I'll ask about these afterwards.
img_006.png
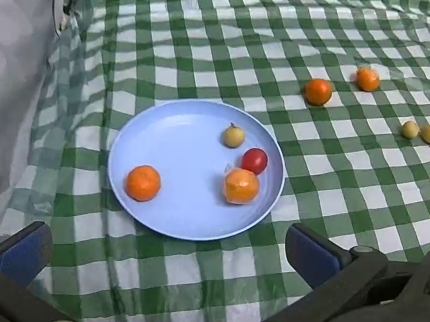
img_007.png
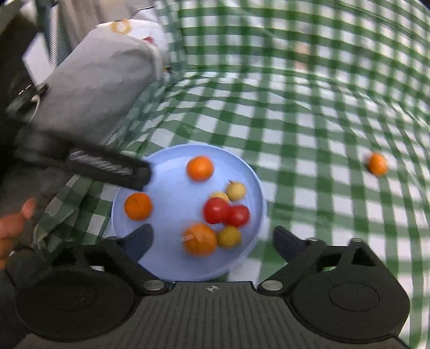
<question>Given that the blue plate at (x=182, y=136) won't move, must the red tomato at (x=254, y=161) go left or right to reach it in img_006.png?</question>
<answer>Left</answer>
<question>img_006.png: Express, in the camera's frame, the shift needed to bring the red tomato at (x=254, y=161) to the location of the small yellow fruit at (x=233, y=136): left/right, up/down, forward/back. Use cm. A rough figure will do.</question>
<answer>2 cm left, 3 cm up and 3 cm forward</answer>
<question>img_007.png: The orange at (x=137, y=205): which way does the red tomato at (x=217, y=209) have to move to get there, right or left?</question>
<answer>Left</answer>
